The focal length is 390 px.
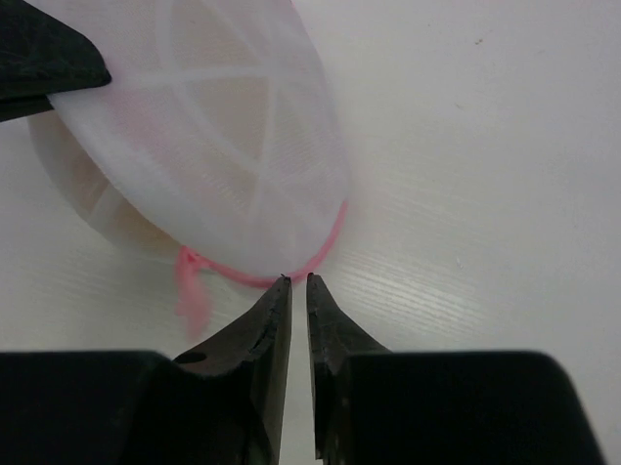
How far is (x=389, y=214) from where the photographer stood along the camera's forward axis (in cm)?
24.1

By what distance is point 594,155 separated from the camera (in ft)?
0.845

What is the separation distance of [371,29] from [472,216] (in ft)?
0.465

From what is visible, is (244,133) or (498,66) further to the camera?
(498,66)

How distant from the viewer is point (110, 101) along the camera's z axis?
0.120 m

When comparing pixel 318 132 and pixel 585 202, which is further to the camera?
pixel 585 202

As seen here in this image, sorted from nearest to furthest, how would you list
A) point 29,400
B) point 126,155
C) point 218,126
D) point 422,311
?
point 29,400 < point 126,155 < point 218,126 < point 422,311

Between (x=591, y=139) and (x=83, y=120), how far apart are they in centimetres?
29.8

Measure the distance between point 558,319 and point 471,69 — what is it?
17.3 cm

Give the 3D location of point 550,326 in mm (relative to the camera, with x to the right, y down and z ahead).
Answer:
(150, 59, 238)

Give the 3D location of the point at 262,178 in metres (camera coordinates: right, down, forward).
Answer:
(-0.022, -0.025, 0.178)

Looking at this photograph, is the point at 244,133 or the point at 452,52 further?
the point at 452,52

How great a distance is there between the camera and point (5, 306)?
218 mm

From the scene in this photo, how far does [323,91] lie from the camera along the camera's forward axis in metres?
0.241

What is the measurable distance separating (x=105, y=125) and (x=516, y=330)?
0.243 m

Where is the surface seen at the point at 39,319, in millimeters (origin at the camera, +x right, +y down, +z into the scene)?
(-154, 50, 218)

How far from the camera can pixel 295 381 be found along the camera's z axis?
0.222 meters

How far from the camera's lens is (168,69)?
0.453 feet

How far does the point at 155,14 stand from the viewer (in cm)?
13.6

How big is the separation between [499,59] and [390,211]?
0.134 meters

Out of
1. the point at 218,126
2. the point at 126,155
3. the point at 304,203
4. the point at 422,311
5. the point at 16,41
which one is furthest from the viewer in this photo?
the point at 422,311

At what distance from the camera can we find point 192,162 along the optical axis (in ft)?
0.475

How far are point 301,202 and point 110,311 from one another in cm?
12.7
